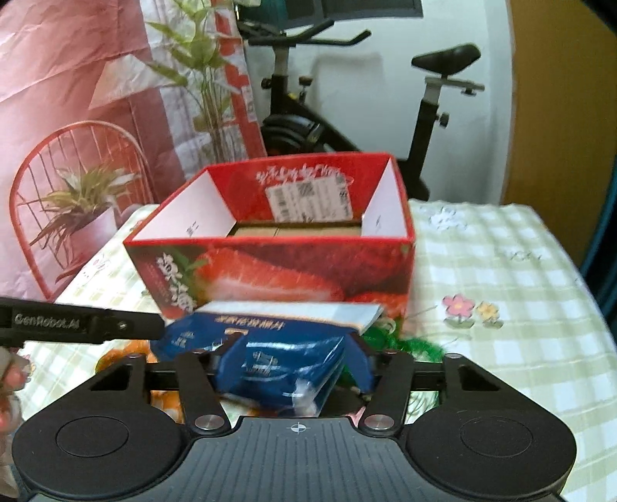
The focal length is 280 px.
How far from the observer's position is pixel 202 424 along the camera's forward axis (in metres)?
0.055

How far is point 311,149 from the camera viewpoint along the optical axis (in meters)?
1.084

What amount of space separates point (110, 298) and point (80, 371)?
0.498 ft

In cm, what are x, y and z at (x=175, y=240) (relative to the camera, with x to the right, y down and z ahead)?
(-11.9, -3.0, 27.0)

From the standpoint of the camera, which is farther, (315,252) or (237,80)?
(237,80)

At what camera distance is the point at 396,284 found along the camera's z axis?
0.243 m

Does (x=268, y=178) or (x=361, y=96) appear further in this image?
(x=361, y=96)

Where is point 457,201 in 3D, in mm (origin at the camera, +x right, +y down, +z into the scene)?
(775, -328, 1192)

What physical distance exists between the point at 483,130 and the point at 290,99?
32.52 inches

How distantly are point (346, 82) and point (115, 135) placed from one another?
3.300 ft

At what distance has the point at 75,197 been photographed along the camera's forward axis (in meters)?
0.536

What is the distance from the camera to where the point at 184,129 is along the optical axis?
771 millimetres

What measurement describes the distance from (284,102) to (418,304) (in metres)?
1.026

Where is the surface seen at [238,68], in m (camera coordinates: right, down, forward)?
(-0.206, -0.736, 0.852)

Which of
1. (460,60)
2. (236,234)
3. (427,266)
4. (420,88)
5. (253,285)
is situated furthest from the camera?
(420,88)

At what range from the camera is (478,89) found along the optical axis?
2.115 ft

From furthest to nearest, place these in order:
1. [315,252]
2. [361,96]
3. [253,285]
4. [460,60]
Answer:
[361,96] > [460,60] > [253,285] > [315,252]

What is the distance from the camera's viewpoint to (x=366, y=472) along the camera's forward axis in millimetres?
42

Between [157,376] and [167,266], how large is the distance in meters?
0.237

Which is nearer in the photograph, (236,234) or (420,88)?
(236,234)

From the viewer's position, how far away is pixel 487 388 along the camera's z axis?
0.064 metres

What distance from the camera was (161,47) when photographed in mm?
581

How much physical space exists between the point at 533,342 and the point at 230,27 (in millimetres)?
1189
